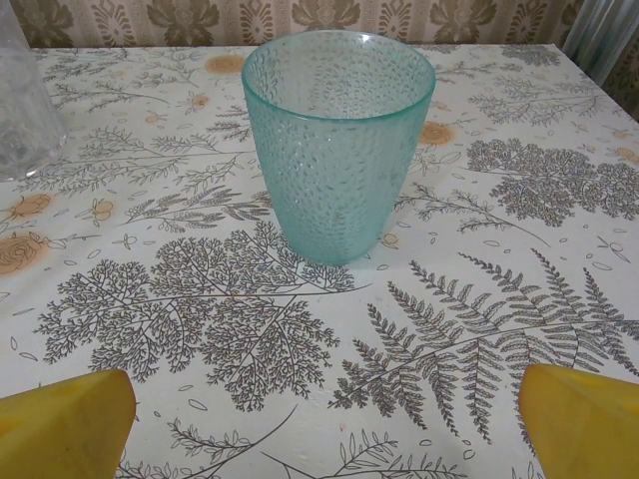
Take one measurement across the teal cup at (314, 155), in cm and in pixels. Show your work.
Physical size ≈ 10.9 cm
Endpoints: (288, 244), (352, 31)
Size in the image = √((352 − 288)² + (244 − 31)²) = 222 px
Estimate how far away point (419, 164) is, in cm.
27.4
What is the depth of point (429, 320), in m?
0.192
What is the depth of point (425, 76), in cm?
16.0
